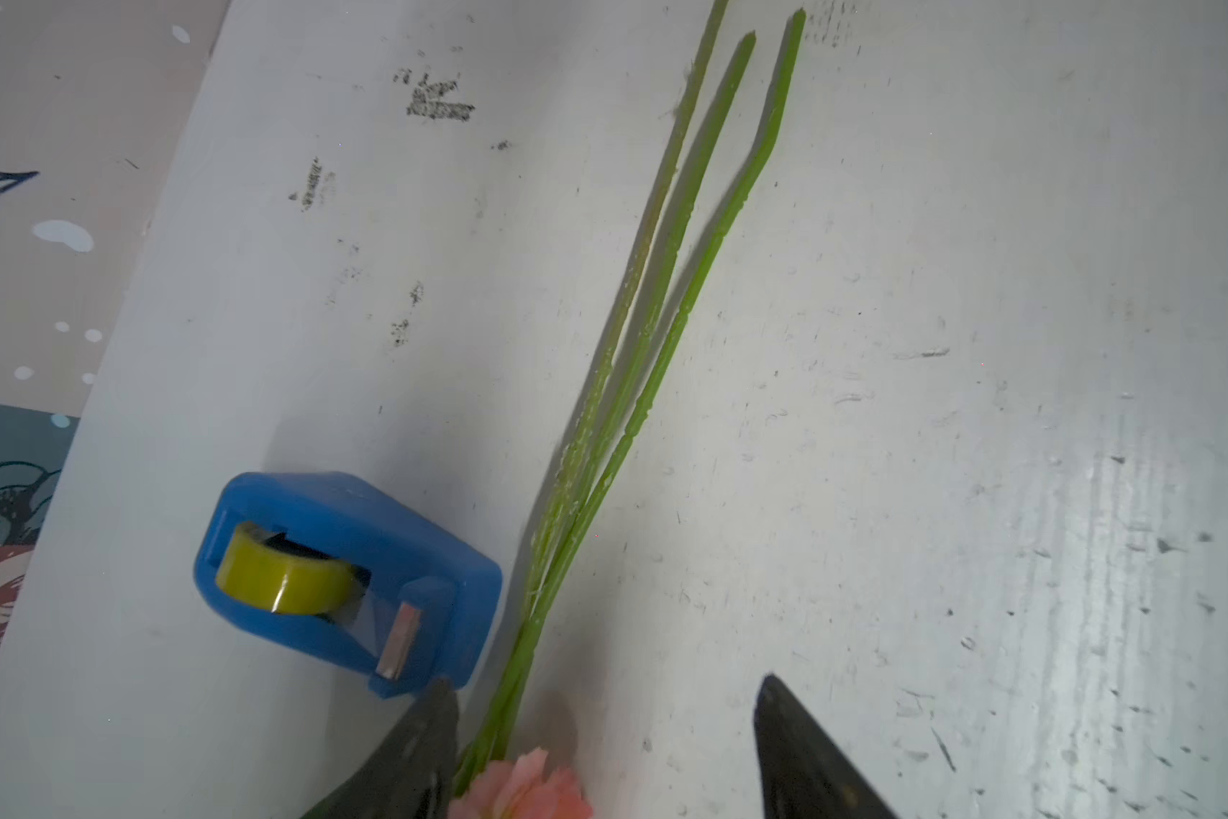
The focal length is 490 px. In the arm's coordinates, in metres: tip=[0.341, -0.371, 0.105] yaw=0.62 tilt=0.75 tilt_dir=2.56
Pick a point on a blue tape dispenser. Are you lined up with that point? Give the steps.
Blue tape dispenser: pixel (328, 571)
Going straight down, the gripper lands at: (681, 621)
Error right in the picture ≈ -0.126 m
Error up in the picture ≈ 0.018 m
Picture right, in the arm's axes = (cos(yaw), sin(yaw)) = (cos(0.62), sin(0.62)) = (0.814, 0.581)
Picture up, in the arm's axes = (-sin(yaw), cos(yaw)) = (-0.581, 0.814)
Move = error right * picture right + error up * picture up = -0.126 * (0.814, 0.581) + 0.018 * (-0.581, 0.814) = (-0.113, -0.059) m
New position = tip + move = (0.341, -0.371) + (-0.113, -0.059) = (0.228, -0.430) m
Length of the move = sqrt((-0.113)^2 + (-0.059)^2) = 0.127 m
Lined up (within 0.02 m)? 0.127 >= 0.02, so no
